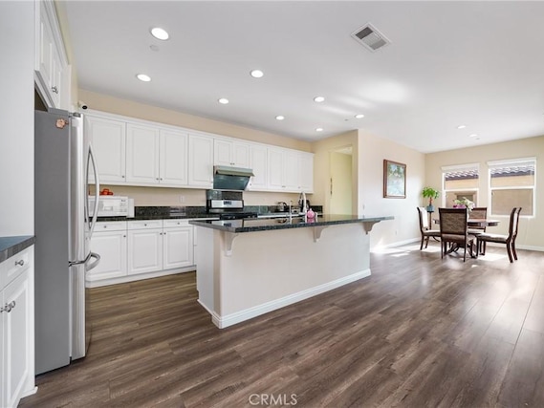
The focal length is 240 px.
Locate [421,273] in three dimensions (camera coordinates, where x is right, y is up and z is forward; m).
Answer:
(2.31, -1.08, 3.68)

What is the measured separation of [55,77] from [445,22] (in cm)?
333

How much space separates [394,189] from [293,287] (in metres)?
4.65

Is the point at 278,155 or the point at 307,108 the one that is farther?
the point at 278,155

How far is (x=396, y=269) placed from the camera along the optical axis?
389cm

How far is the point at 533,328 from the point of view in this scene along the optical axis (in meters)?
2.04

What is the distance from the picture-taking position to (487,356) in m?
1.67

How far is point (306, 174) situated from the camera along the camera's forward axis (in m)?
5.92

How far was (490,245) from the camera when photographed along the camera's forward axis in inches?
241

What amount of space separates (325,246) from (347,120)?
2837 mm

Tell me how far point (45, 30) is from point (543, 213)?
8688mm

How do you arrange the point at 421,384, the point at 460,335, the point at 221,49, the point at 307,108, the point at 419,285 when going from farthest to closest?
the point at 307,108, the point at 419,285, the point at 221,49, the point at 460,335, the point at 421,384

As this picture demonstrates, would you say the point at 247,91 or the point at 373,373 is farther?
the point at 247,91

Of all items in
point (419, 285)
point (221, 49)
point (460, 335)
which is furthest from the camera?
point (419, 285)

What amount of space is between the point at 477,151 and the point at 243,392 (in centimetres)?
788

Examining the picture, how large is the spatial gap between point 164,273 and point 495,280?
481cm

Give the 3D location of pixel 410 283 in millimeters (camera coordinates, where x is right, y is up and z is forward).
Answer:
(1899, -1083, 3255)

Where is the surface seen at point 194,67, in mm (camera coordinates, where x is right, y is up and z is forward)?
(-905, 1612, 2919)

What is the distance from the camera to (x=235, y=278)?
7.38 feet

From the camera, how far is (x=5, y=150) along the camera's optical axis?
1.44 m

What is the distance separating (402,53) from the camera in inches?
99.0

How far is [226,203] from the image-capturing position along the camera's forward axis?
478 centimetres

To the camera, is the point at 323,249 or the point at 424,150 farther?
the point at 424,150
